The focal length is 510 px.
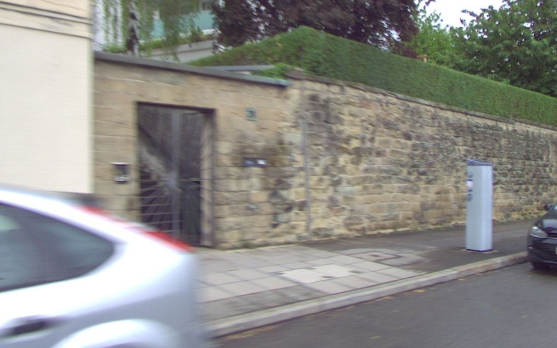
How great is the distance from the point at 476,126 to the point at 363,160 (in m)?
5.38

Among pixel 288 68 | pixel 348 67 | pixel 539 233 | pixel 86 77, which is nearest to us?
pixel 86 77

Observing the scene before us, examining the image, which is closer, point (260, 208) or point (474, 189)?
point (260, 208)

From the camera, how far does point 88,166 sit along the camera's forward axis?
6861 millimetres

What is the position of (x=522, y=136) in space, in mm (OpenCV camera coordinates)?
(7849, -1166, 16641)

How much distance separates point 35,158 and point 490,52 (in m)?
21.5

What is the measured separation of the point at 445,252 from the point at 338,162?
2689mm

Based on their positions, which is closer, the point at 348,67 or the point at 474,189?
the point at 474,189

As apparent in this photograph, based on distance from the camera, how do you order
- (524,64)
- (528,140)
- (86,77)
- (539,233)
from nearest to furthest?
(86,77) → (539,233) → (528,140) → (524,64)

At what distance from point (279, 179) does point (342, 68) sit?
3.33 meters

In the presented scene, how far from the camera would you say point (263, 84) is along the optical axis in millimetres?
9262

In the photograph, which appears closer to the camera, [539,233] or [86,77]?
[86,77]

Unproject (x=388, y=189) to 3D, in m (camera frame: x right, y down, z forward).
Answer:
(2.49, 0.34, 11.55)

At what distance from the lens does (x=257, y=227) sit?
8.92 m

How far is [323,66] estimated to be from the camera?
10.8 m

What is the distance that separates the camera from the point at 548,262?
842 centimetres

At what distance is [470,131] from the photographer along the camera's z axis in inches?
567

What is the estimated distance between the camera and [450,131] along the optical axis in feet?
44.9

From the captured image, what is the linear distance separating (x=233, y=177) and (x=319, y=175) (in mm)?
2138

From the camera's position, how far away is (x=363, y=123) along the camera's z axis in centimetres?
1114

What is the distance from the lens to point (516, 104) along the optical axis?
55.9 feet

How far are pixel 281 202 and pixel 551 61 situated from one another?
17.7 m

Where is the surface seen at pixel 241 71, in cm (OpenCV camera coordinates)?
(-78, -209, 1066)
